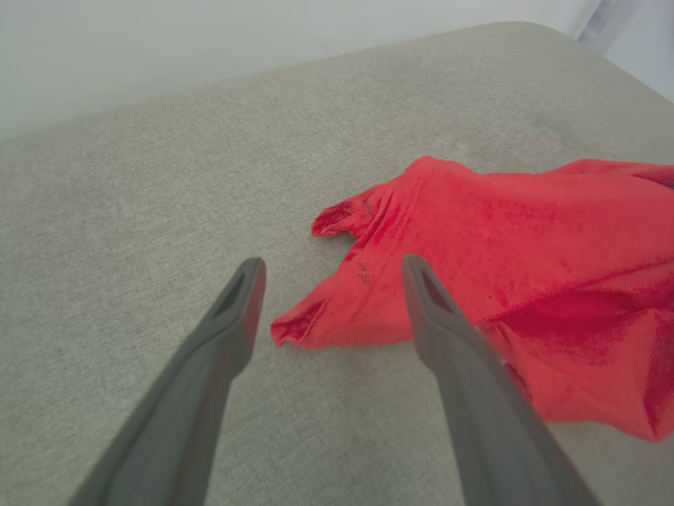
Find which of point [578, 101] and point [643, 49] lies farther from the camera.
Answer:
point [643, 49]
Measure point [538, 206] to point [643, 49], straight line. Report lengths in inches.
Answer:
approximately 43.5 in
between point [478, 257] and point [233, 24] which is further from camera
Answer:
point [233, 24]
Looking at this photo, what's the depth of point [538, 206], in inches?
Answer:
approximately 7.4 in
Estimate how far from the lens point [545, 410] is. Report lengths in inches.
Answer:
approximately 5.5 in
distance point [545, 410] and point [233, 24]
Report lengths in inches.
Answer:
approximately 21.8 in
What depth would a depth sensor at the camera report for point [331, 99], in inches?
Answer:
approximately 12.8 in
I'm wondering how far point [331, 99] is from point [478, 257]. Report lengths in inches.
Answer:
approximately 8.5 in
